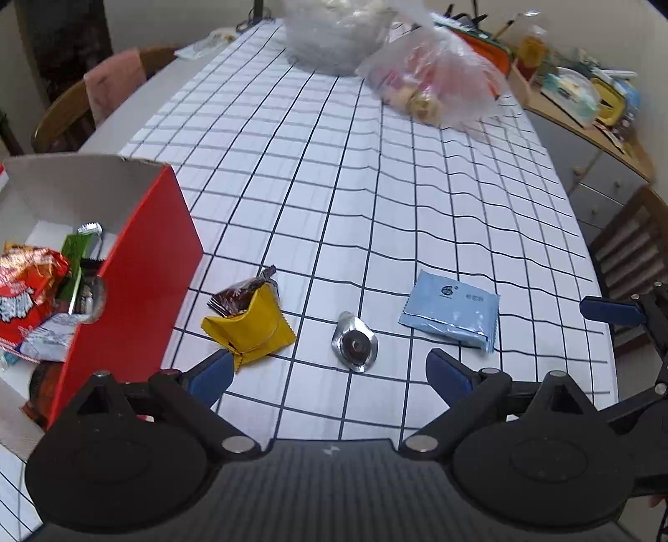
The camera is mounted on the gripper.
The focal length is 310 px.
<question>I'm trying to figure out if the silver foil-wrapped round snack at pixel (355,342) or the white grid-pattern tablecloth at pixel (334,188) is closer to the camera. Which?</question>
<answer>The silver foil-wrapped round snack.</answer>
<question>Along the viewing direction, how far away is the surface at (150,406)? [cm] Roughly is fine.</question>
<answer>8 cm from the camera.</answer>
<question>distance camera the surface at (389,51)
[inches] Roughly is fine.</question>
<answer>Looks like 15 in.</answer>
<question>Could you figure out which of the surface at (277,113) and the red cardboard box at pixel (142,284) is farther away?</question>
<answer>The surface at (277,113) is further away.</answer>
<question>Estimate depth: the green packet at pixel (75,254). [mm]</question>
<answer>231 mm from the camera.</answer>
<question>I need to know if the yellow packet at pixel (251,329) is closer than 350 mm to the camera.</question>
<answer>Yes.</answer>
